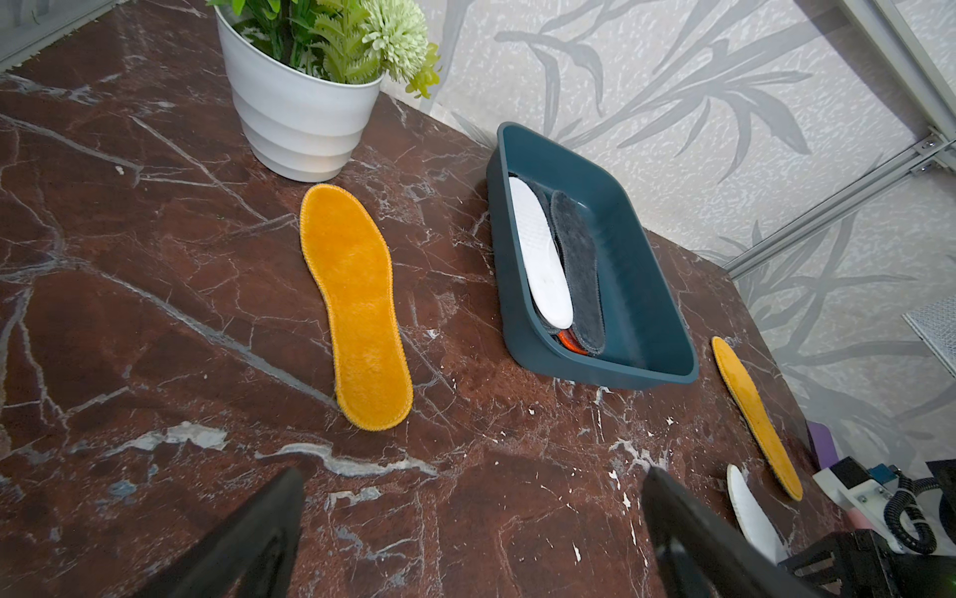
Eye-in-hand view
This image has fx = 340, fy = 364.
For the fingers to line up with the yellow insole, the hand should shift 10.5 cm left.
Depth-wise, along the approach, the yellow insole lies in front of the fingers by 19.9 cm.
